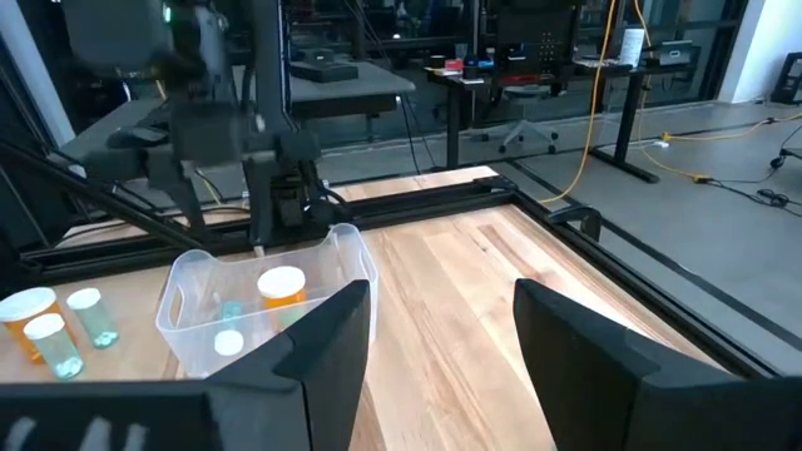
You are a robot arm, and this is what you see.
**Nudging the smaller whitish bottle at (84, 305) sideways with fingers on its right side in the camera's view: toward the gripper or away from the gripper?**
away from the gripper

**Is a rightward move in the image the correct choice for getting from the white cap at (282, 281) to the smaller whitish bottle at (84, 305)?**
no

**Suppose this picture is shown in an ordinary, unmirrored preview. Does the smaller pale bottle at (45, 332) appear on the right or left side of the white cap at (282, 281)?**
left

